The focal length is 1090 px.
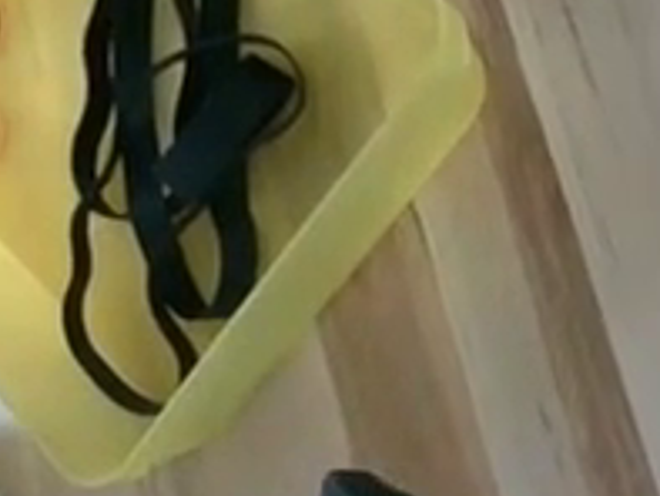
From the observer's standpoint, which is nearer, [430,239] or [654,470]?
[654,470]

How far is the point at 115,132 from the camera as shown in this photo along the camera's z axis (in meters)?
0.409

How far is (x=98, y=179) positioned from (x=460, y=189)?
0.136 meters

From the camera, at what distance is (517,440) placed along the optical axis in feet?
1.165

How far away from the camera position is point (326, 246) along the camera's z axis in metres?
0.340

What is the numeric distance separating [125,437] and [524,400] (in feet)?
0.477

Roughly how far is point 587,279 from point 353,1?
0.123m

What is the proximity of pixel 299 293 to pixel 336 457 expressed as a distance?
6.5 centimetres

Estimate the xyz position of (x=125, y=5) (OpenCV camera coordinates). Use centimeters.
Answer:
(-7.8, -9.2, 41.2)

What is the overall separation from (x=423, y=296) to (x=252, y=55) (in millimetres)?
104

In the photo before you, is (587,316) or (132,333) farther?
(132,333)

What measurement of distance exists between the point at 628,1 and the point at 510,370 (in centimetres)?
11.4

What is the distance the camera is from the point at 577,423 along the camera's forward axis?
13.75 inches

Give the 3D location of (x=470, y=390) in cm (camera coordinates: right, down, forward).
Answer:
(4.3, 4.6, 36.3)

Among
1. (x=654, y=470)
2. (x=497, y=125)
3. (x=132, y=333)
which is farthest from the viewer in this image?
(x=132, y=333)

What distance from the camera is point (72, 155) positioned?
421mm

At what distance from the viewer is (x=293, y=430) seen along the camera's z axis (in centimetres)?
38.5

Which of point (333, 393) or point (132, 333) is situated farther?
point (132, 333)

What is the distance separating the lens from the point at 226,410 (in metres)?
0.380

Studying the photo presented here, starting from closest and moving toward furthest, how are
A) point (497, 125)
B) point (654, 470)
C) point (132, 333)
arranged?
point (654, 470) → point (497, 125) → point (132, 333)

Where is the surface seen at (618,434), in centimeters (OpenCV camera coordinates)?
(8.2, 5.6, 34.4)

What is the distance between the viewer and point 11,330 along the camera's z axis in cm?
43.2

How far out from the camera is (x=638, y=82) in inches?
13.83
